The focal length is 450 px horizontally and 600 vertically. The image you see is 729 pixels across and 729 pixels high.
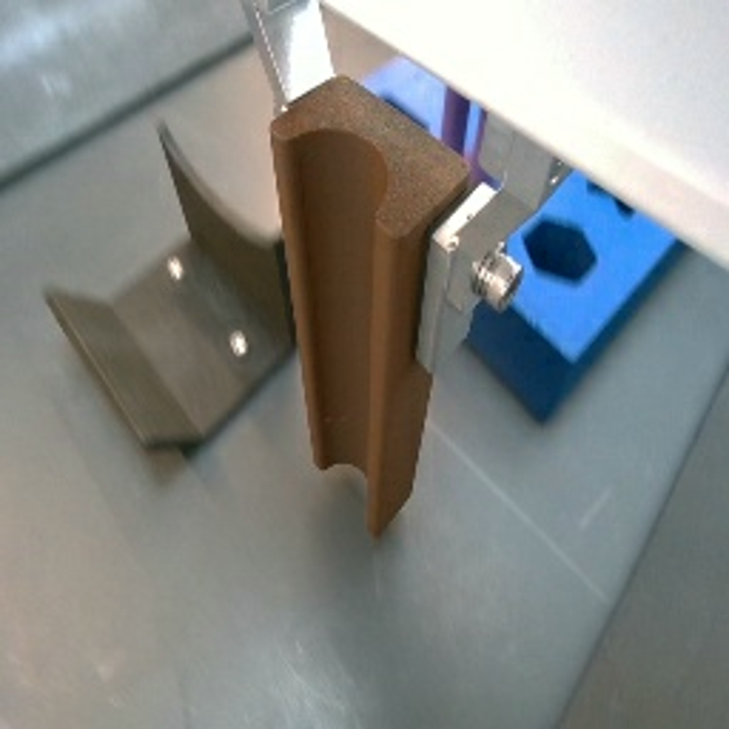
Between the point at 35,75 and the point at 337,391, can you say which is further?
the point at 35,75

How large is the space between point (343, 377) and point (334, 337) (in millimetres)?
18

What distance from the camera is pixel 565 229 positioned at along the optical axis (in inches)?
10.80

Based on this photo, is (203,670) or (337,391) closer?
(337,391)

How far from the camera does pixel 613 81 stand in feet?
0.204

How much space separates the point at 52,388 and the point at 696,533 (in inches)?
14.67

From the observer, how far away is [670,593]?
0.657ft

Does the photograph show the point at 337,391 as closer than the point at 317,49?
No

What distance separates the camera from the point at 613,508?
0.792 ft

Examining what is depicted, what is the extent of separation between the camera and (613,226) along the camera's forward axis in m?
0.269

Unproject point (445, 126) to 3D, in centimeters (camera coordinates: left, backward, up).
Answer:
(-5.5, -26.9, 10.9)

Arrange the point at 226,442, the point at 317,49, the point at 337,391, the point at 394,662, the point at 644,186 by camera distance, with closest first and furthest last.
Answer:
the point at 644,186, the point at 317,49, the point at 337,391, the point at 394,662, the point at 226,442

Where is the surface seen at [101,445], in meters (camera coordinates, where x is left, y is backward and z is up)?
(0.155, -0.268, -0.037)

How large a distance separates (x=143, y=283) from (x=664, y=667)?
0.340m

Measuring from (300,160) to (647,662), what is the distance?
20.5 centimetres

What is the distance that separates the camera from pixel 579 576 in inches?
8.89

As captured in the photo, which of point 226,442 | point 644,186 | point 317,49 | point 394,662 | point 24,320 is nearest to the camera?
point 644,186

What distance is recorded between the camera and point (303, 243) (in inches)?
5.50

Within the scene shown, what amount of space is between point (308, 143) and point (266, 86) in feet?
1.228

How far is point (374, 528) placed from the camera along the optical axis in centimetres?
21.3

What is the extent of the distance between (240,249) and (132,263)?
0.382ft

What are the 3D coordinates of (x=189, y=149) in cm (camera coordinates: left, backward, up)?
(15.1, -40.1, 14.6)

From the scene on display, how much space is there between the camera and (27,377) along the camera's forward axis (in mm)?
292
